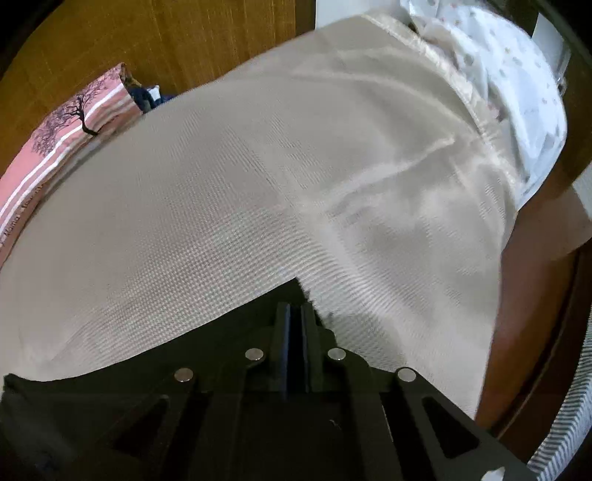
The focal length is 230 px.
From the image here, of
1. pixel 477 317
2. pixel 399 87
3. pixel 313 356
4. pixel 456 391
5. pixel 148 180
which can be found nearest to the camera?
pixel 313 356

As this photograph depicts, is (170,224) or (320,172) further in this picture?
(320,172)

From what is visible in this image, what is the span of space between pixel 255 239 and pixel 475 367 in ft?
0.730

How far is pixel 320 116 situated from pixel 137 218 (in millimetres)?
246

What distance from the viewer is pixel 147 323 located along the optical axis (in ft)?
0.447

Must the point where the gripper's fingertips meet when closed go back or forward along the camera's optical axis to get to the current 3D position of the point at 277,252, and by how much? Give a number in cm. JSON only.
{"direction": "forward", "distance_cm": 2.4}

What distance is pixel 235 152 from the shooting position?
0.197 metres

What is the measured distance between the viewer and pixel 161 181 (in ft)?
0.618

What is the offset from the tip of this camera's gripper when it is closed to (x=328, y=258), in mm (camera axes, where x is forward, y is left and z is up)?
(33, -23, 32)

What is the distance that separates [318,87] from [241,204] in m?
0.266

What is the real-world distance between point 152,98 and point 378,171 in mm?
396

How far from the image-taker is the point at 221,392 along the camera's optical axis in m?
0.055

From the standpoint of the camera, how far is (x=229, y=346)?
0.409 ft

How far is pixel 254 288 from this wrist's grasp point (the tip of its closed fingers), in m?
0.034

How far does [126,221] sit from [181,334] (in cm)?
12.4

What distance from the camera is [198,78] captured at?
13.21 inches

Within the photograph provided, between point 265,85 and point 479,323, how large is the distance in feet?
1.350

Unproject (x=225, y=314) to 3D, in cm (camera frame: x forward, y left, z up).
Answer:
(13.6, 4.3, -3.9)

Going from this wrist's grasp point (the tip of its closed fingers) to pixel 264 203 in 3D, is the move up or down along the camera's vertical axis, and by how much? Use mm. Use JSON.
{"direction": "up", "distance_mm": 74}

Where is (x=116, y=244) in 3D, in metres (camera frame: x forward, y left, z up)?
(0.163, 0.163, 0.008)

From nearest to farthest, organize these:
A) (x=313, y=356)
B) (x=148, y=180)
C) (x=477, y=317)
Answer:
(x=313, y=356) < (x=477, y=317) < (x=148, y=180)

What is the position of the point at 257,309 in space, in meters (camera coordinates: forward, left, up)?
(0.135, 0.023, -0.035)

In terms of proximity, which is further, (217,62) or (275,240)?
(217,62)

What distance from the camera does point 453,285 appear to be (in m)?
0.176

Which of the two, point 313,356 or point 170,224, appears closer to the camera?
point 313,356

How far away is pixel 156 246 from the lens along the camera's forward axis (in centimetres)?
16.0

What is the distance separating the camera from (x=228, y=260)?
0.504 ft
